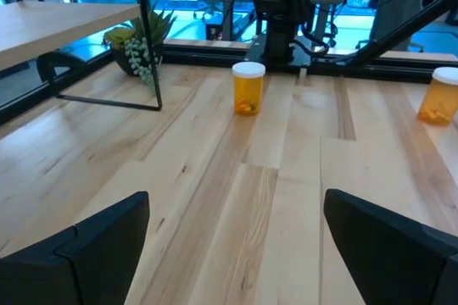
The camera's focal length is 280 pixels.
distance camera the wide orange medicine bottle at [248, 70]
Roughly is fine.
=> 37 cm
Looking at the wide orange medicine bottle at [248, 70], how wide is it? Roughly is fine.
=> 4 cm
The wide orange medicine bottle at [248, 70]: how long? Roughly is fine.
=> 7 cm
